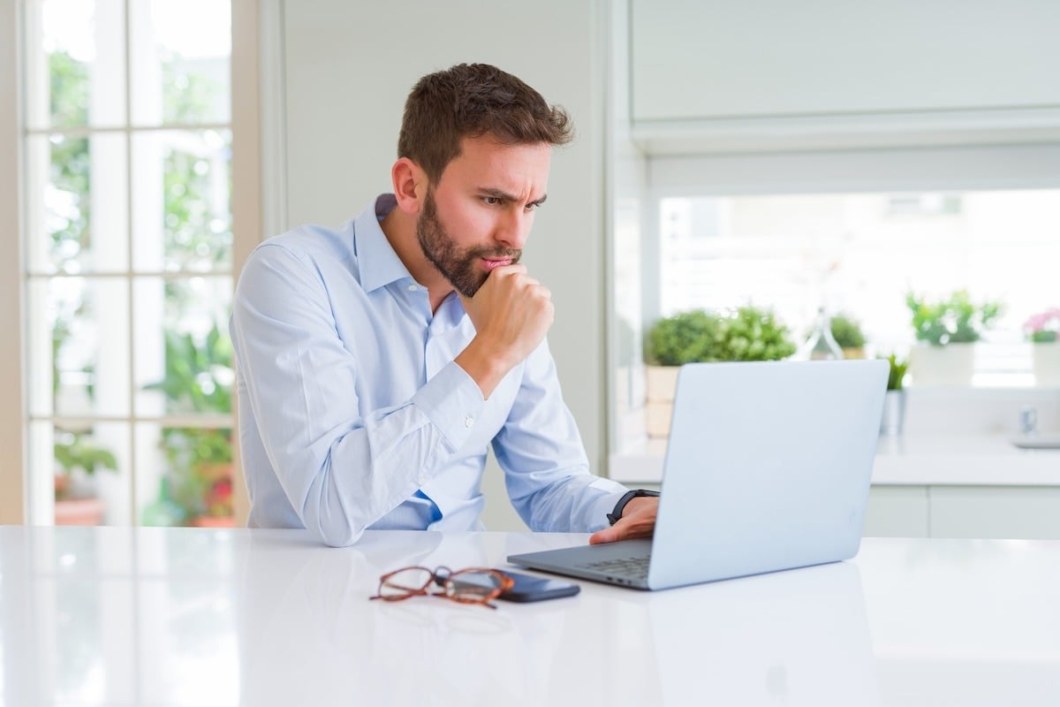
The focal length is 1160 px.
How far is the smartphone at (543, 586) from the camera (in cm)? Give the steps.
Opposite edges: (506, 576), (579, 586)
True span parallel to the image plane ≈ 7.0 cm
Apparent span = √((579 − 506)² + (586 − 576)²) = 74 px
Depth = focal length × true span / apparent span = 1160 × 7.0 / 74 = 109.7 cm
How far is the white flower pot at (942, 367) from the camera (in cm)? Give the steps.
Opposite edges: (910, 364), (973, 364)
True span parallel to the image plane ≈ 18.2 cm
Apparent span = 973 − 910 = 63 px
Depth = focal length × true span / apparent span = 1160 × 18.2 / 63 = 335.1 cm
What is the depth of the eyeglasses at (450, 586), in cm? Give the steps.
Opposite edges: (378, 581), (511, 589)
True span parallel to the image plane ≈ 13.0 cm
Apparent span = √((511 − 378)² + (589 − 581)²) = 133 px
Depth = focal length × true span / apparent span = 1160 × 13.0 / 133 = 113.4 cm
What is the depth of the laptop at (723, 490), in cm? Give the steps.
Opposite edges: (507, 559), (858, 552)
True span parallel to the image plane ≈ 35.9 cm
Apparent span = √((858 − 507)² + (559 − 552)²) = 351 px
Depth = focal length × true span / apparent span = 1160 × 35.9 / 351 = 118.6 cm
